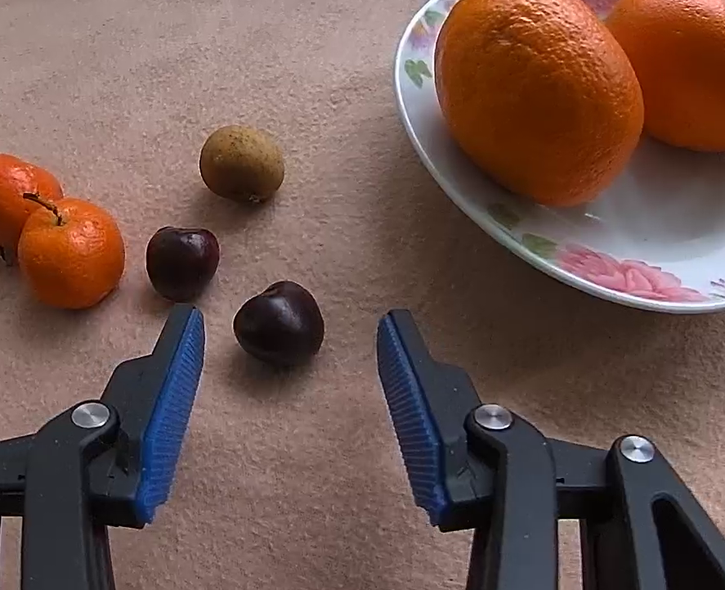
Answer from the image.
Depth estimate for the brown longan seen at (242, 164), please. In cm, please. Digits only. 15.9
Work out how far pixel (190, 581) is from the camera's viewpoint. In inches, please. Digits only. 4.4
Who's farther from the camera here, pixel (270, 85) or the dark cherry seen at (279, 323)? pixel (270, 85)
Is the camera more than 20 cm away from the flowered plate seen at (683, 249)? no
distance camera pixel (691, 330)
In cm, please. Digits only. 14.5
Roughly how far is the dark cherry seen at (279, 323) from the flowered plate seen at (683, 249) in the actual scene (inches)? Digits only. 5.2
